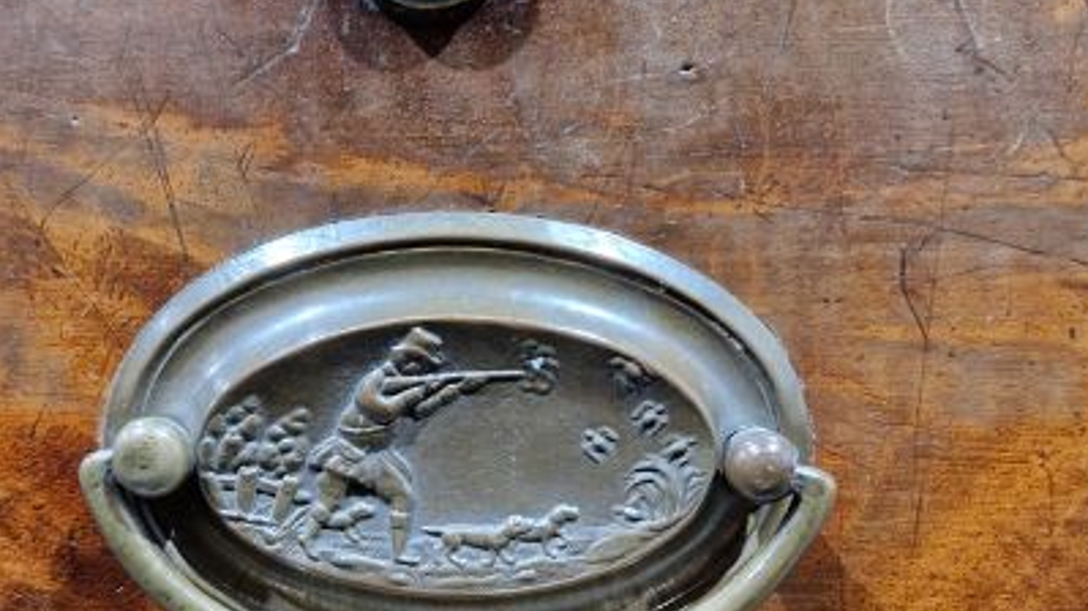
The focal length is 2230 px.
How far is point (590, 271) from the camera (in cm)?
26.6
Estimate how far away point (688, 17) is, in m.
0.269
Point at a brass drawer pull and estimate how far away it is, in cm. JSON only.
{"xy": [454, 459], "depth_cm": 26.8}
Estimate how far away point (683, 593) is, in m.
0.271
